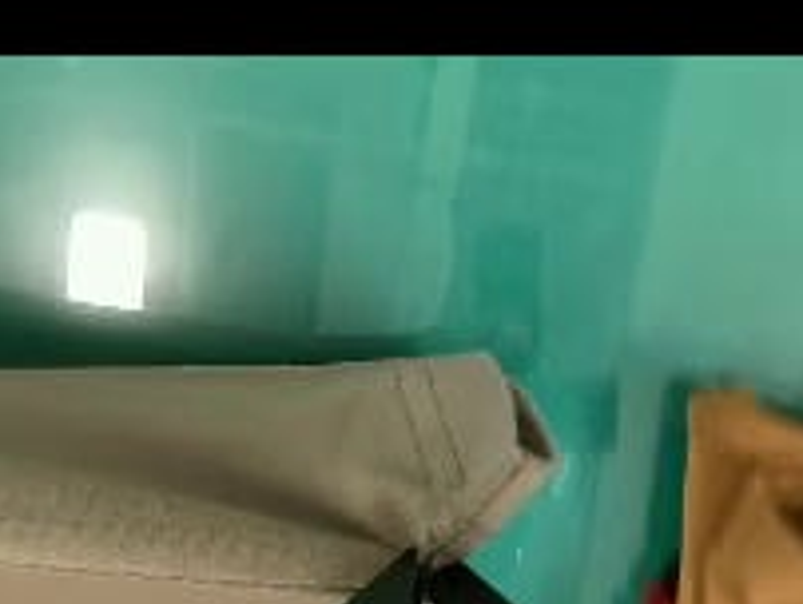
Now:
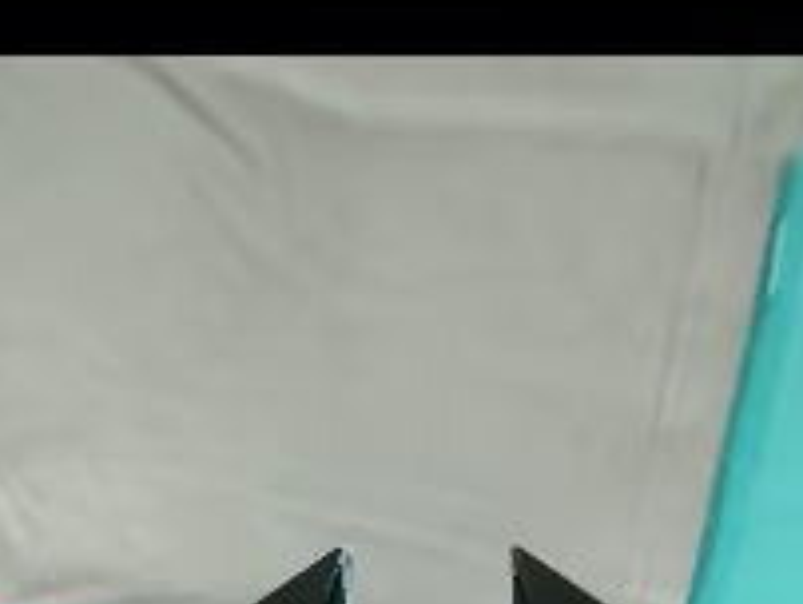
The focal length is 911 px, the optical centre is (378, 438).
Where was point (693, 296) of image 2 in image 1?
out of view
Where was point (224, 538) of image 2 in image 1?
out of view
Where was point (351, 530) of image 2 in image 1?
out of view
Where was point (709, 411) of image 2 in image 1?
out of view
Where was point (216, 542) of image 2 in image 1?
out of view
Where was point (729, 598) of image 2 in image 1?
out of view
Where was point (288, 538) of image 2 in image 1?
out of view
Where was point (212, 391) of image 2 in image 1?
out of view
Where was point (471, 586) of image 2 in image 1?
out of view
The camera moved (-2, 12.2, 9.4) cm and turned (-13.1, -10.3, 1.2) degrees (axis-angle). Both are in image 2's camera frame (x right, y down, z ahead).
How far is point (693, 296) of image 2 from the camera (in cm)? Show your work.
Match in image 1: out of view, so can't triangulate
Depth by eye ≈ 28.5 cm
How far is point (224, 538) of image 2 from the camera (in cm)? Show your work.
Match in image 1: out of view, so can't triangulate
Depth by eye ≈ 36.3 cm
